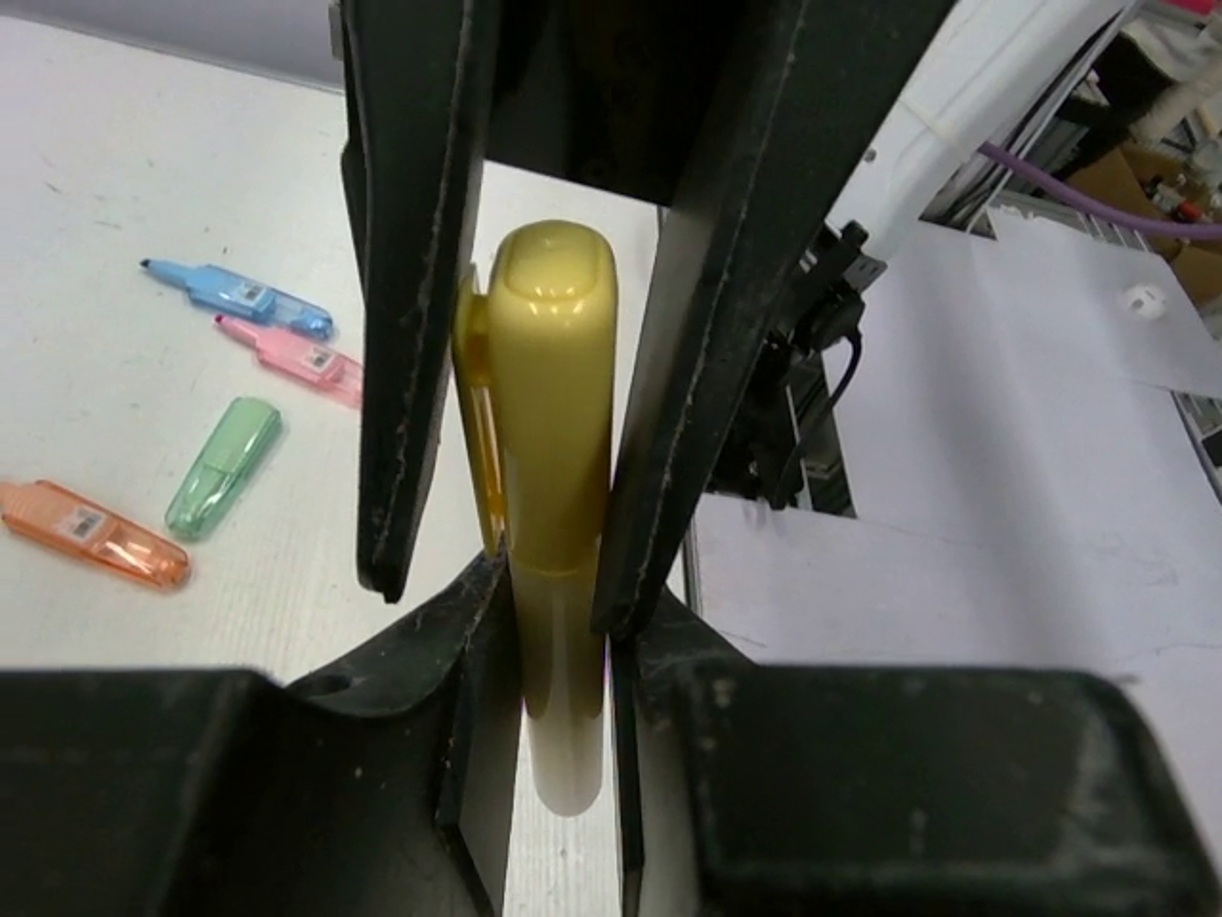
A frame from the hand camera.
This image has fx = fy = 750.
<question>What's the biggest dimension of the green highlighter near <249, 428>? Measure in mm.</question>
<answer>84 mm.</answer>
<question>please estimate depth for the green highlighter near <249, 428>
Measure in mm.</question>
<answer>404 mm.</answer>
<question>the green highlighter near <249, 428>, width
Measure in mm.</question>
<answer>26 mm.</answer>
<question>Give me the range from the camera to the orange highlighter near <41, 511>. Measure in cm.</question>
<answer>35 cm.</answer>
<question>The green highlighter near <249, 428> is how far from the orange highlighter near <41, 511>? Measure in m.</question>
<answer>0.10 m.</answer>
